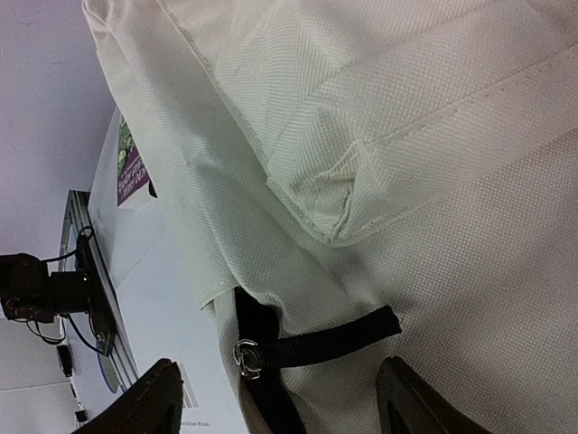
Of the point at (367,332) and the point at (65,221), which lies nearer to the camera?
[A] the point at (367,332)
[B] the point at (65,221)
A
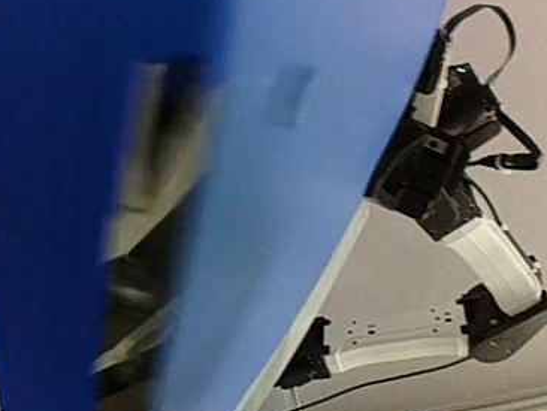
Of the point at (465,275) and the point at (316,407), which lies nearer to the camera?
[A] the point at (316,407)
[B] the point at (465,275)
B
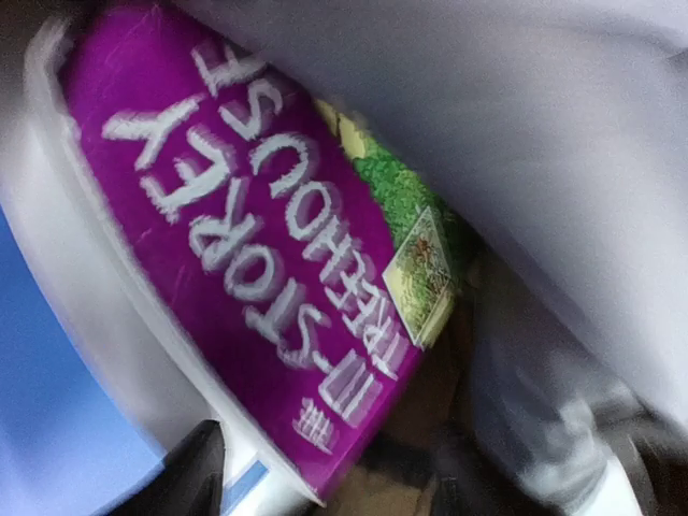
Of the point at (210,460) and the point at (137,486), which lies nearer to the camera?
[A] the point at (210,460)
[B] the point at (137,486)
A
